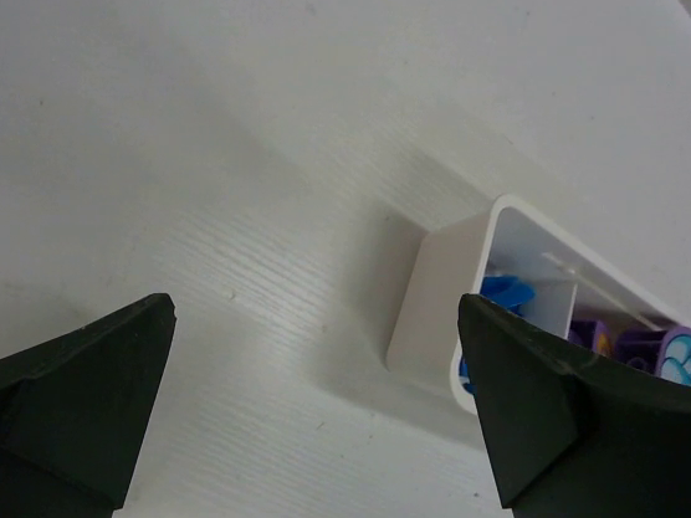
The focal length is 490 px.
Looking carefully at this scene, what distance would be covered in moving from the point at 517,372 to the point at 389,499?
0.169 meters

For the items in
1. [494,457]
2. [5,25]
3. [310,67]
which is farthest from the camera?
[310,67]

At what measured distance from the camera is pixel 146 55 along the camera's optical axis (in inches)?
8.07

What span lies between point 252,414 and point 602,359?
0.158 m

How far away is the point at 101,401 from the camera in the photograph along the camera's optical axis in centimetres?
10.5

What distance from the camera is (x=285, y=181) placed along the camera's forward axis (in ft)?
0.762

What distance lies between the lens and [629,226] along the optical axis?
0.377m

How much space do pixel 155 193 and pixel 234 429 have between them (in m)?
0.106

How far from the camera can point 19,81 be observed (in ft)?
0.591

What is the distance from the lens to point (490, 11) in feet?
1.048

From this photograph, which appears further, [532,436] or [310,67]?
[310,67]

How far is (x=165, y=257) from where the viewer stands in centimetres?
20.2

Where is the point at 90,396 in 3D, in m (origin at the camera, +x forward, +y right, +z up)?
(0.100, -0.053, -0.029)

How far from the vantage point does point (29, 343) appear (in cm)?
17.5

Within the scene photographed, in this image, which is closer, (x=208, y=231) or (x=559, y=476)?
(x=559, y=476)

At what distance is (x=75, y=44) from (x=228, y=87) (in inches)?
2.48

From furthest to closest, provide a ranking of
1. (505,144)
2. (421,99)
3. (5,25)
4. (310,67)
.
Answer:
(505,144) → (421,99) → (310,67) → (5,25)

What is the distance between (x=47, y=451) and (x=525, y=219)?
204 mm

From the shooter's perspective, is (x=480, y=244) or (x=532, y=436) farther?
(x=480, y=244)

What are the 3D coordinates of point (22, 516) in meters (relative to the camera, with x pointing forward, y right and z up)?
(0.080, -0.053, -0.042)

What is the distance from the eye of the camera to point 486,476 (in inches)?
10.99

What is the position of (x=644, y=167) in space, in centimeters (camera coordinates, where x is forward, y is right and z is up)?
(39.7, 24.6, 7.6)
